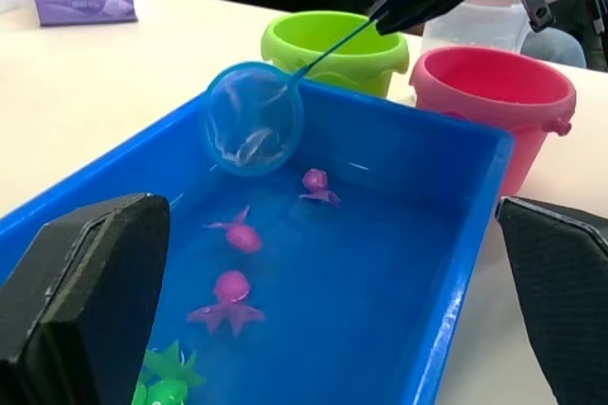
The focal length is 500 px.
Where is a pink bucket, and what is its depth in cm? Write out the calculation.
Location: (498, 85)
Edge pixels: (448, 46), (542, 145)
Size in the image = sqrt((542 - 448)^2 + (145 - 46)^2) = 137 px
Real size: about 9.1 cm
Distance from the camera = focal length * real size / size in the image = 500 * 9.1 / 137 = 33.2 cm
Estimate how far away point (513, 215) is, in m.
0.093
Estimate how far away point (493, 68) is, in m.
0.341
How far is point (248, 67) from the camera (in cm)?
32.2
